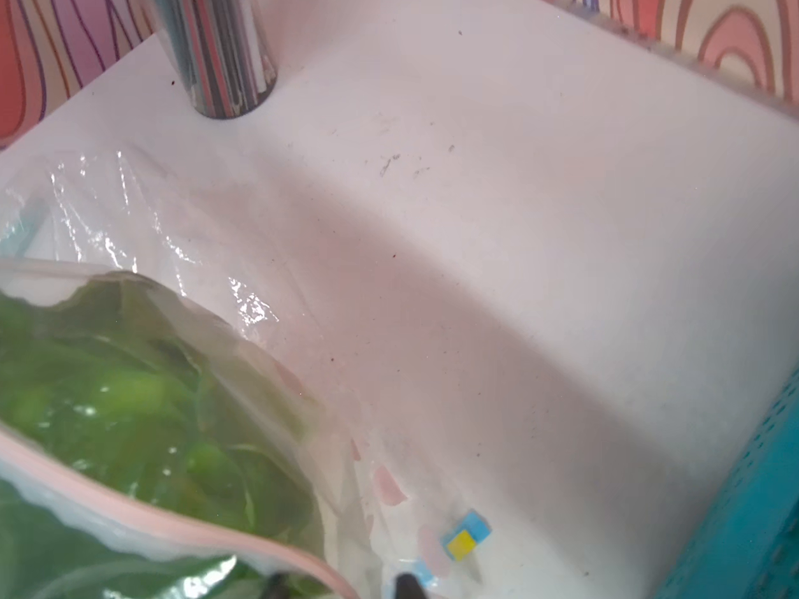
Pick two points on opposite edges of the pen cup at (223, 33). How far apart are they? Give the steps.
Actual size ≈ 7.8 cm
Edges: (168, 52), (260, 21)
Apparent size = √((260 − 168)² + (52 − 21)²) = 97 px
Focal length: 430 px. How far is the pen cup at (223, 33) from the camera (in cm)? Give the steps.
Distance from the camera = focal length × actual size ÷ apparent size = 430 × 7.8 ÷ 97 = 34.6 cm
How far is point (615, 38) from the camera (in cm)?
35.2
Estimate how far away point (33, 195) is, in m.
0.385
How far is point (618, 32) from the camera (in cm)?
36.3
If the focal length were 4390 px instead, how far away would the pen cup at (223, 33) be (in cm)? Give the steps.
Distance from the camera = focal length × actual size ÷ apparent size = 4390 × 7.8 ÷ 97 = 353.0 cm
